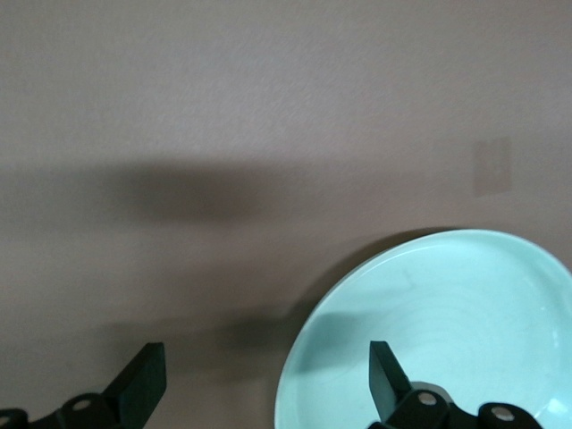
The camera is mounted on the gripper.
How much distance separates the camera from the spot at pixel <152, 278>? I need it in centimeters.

16.2

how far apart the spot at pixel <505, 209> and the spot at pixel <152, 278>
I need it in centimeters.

18.7

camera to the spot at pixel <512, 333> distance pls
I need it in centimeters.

20.2

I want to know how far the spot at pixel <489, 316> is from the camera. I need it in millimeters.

197

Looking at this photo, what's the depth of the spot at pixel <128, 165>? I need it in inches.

6.0

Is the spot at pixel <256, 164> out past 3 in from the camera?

yes

